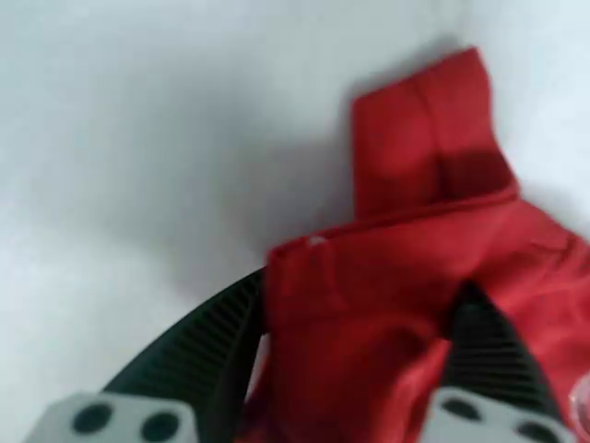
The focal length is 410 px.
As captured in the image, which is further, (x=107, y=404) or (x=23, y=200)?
(x=23, y=200)

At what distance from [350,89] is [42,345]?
0.13 meters

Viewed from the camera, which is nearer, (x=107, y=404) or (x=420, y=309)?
(x=107, y=404)

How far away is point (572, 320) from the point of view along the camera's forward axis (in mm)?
133

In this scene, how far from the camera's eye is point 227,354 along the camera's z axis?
0.10 meters

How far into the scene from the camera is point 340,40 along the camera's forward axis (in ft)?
0.36

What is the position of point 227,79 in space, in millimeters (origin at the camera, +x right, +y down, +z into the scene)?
(-21, -38, 113)

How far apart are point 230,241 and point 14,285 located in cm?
7.0

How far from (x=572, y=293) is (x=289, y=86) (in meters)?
0.11

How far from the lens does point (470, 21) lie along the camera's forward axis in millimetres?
110

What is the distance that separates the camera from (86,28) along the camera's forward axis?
0.11 m

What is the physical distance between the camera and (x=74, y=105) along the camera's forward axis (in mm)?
113

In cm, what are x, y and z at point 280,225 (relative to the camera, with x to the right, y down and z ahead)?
(-0.7, 0.1, 12.8)

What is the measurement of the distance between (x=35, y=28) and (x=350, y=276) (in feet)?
0.35

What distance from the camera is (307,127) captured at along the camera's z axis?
118 millimetres

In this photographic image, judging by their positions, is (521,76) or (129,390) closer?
(129,390)

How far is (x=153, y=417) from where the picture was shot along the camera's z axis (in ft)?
0.24

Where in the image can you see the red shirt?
(406,257)
